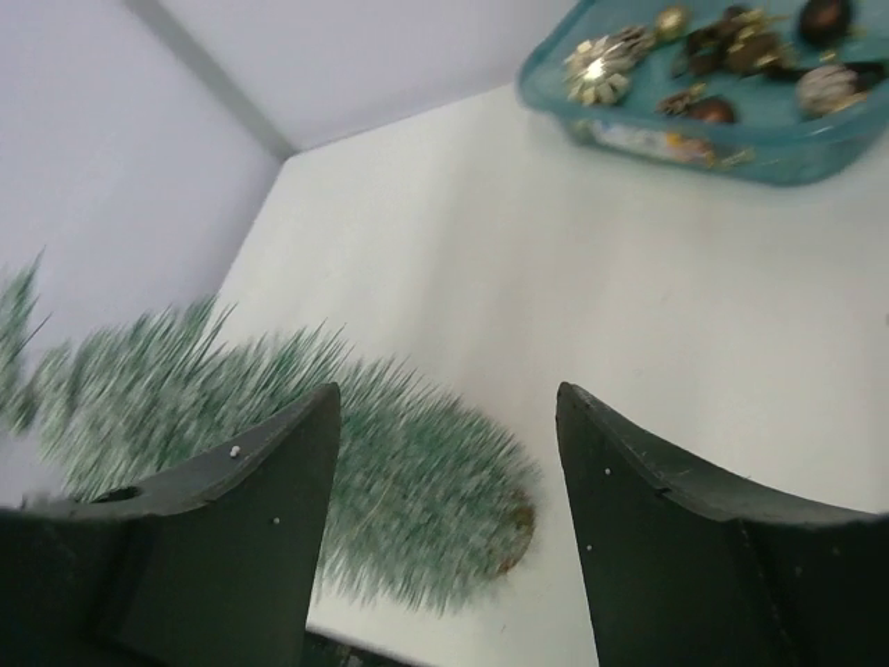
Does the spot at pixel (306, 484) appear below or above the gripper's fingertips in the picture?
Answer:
below
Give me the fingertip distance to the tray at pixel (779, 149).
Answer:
389 millimeters
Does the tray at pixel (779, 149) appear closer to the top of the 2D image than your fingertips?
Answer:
yes
